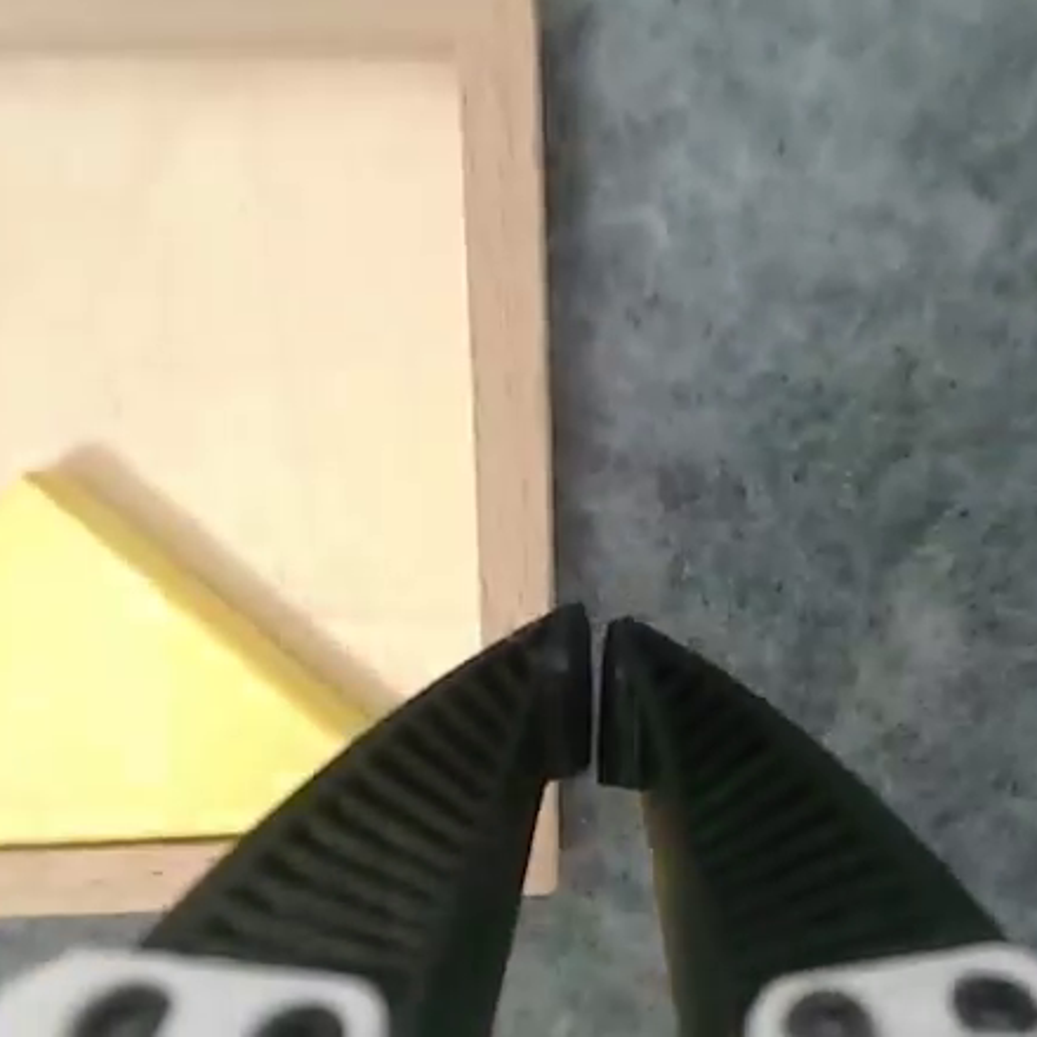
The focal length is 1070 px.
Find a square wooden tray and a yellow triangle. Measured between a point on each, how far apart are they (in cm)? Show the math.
Square wooden tray: at (220, 199), depth ≈ 13.9 cm
Yellow triangle: at (90, 701), depth ≈ 14.0 cm
Offset in the image plane ≈ 6.7 cm
Depth offset = 14.0 - 13.9 = 0.1 cm
Distance = √(offset in the image plane² + depth offset²) = √(6.7² + 0.1²) = 6.7 cm
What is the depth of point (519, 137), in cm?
13.6
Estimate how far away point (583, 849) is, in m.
0.154
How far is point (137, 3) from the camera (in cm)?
13.3
